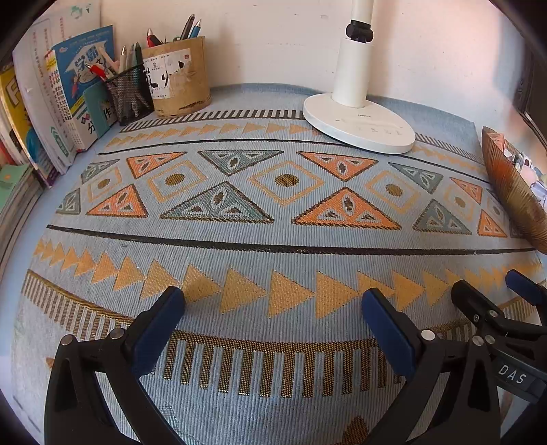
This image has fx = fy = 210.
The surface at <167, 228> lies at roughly 13.9 centimeters from the camera.
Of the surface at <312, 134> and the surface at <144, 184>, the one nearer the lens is the surface at <144, 184>.
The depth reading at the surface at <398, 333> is 6.4 centimeters.
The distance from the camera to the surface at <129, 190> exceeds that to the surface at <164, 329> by 8.7 centimeters.
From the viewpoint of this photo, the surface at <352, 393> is 7.8 centimeters away.
